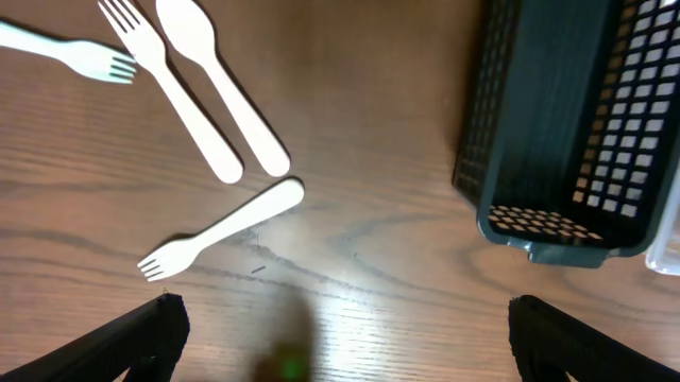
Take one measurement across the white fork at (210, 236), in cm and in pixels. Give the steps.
True size: about 16.1 cm
Edges: (143, 273), (303, 187)
Size in the image = sqrt((303 - 143)^2 + (273 - 187)^2) = 182 px
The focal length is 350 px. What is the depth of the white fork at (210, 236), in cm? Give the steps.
Depth = focal length * true size / size in the image = 350 * 16.1 / 182 = 31.0 cm
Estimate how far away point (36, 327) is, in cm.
30.5
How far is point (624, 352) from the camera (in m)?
0.06
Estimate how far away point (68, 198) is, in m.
0.28
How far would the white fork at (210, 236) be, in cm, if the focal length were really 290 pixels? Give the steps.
Depth = focal length * true size / size in the image = 290 * 16.1 / 182 = 25.7 cm
